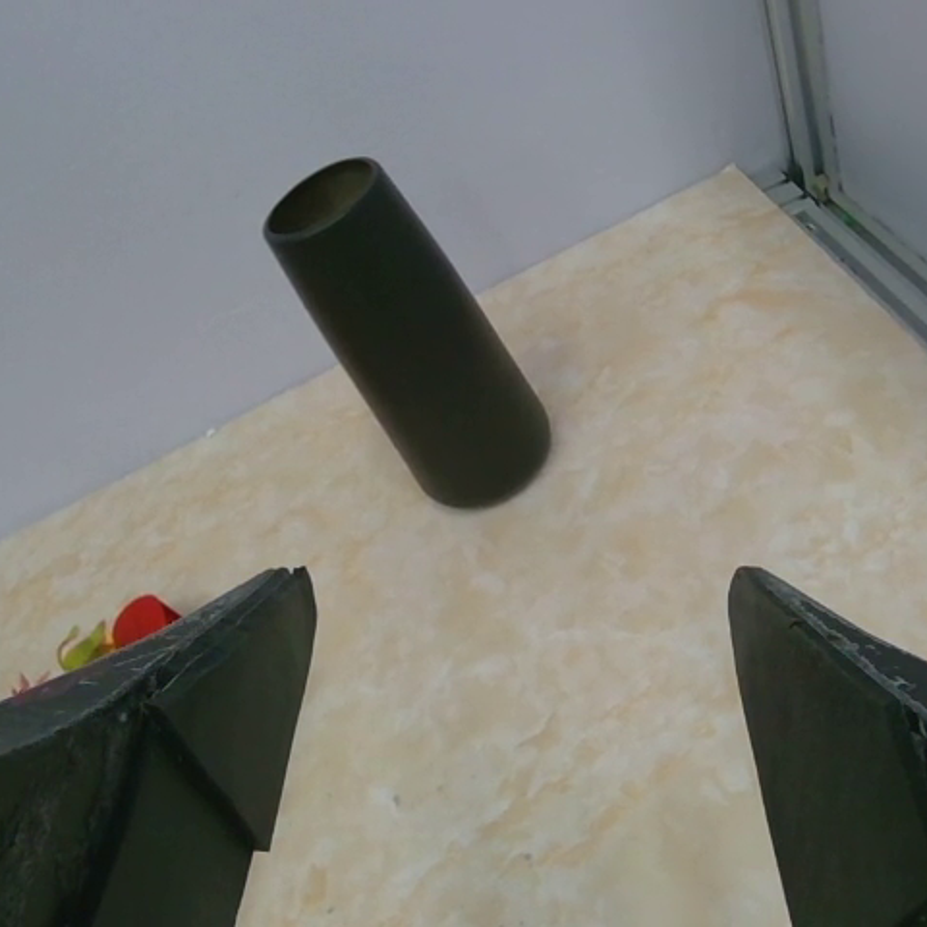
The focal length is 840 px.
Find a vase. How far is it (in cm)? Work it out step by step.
Location: (452, 400)
Endpoints: (309, 176), (512, 495)
Size in the image = √((512 − 309)² + (495 − 176)²) = 378 px
Physical size ≈ 22.3 cm
Distance = focal length × physical size ÷ size in the image = 840 × 22.3 ÷ 378 = 49.6 cm
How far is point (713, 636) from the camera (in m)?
0.430
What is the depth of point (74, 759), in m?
0.073
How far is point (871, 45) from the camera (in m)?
0.532
